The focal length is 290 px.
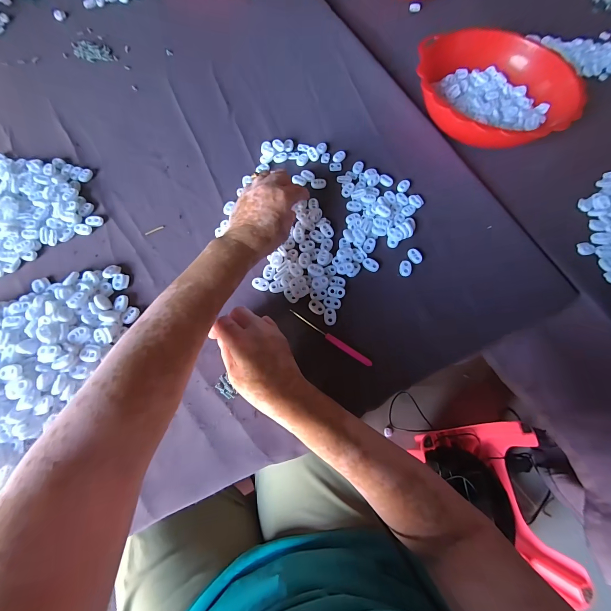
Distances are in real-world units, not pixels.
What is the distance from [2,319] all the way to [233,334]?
28.3cm

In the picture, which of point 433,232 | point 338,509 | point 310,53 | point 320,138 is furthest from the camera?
point 310,53

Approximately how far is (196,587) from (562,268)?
0.634 m

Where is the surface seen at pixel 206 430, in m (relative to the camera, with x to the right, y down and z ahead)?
(-0.108, 0.136, 0.313)

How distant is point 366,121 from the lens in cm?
47.0

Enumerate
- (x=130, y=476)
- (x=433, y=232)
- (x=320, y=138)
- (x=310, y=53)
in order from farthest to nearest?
(x=310, y=53) → (x=320, y=138) → (x=433, y=232) → (x=130, y=476)

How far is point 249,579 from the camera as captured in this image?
0.320 metres

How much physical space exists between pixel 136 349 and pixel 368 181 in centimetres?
37.8

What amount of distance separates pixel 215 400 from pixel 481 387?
3.122ft

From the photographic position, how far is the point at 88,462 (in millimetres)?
169

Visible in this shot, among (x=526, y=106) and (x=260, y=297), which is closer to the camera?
(x=260, y=297)

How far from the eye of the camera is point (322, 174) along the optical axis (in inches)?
17.19

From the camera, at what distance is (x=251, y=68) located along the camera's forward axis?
1.713ft

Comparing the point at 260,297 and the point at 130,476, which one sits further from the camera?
the point at 260,297

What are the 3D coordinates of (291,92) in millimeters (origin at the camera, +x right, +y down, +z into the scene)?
(-24, -373, 503)

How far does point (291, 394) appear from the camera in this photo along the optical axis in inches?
10.91

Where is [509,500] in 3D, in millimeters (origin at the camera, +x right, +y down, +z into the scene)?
(504, 483, 711)

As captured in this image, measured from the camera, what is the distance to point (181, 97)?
0.492 metres

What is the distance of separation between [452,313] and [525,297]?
11.0cm

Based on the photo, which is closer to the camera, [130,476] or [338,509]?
[130,476]

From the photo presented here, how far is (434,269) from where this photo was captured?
390mm

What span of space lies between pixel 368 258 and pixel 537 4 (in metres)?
0.801

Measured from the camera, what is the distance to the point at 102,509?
16.9cm
